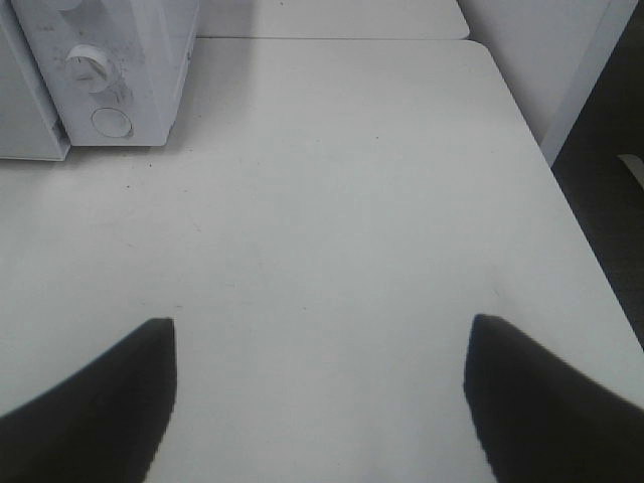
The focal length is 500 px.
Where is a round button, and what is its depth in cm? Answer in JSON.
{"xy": [111, 121], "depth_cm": 48.5}
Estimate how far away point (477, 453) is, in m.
0.33
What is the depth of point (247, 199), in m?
0.48
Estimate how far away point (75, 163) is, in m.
0.51
